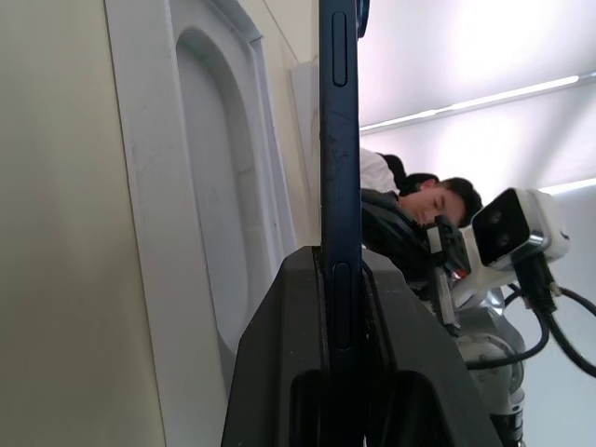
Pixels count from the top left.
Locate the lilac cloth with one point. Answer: Not in frame.
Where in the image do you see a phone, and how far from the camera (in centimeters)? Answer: (x=339, y=141), 7.9 centimeters
